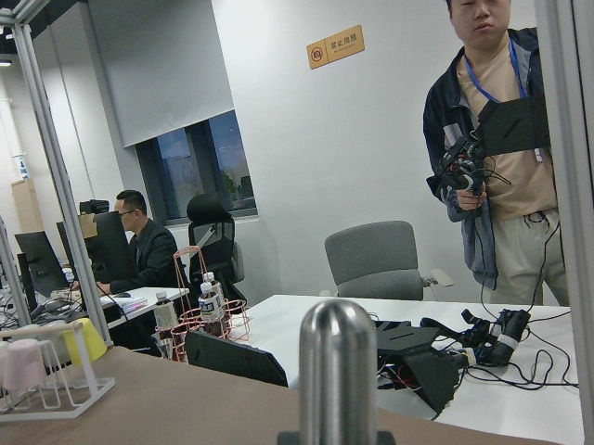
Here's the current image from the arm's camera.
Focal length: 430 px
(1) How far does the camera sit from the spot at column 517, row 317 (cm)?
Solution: 89.9 cm.
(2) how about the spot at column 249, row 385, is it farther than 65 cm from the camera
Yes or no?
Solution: Yes.
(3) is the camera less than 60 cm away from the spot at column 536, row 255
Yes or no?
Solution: No.
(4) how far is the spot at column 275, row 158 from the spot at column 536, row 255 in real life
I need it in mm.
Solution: 2069 mm.
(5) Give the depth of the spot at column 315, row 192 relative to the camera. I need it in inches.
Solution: 117.7 in.
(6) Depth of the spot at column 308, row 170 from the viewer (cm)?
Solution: 298.1 cm.
